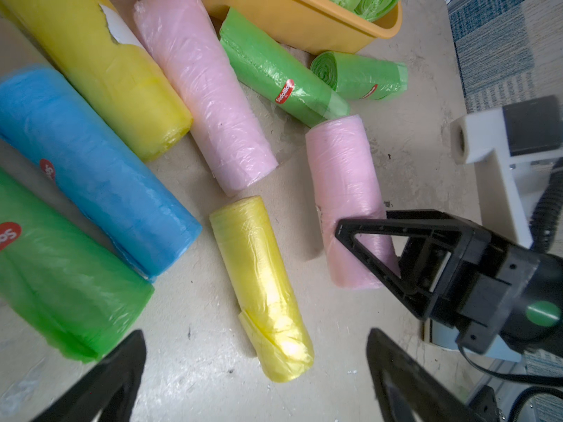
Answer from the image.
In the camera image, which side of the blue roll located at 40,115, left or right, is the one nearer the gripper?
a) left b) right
b) right
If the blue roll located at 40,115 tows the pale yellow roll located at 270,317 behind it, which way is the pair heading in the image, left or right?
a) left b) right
a) left
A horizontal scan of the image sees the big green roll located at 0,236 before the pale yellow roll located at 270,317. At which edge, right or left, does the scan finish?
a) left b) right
b) right
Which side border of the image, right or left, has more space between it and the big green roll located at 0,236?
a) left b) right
b) right
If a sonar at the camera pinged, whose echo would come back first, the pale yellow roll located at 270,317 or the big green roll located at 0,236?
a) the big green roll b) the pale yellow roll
a) the big green roll
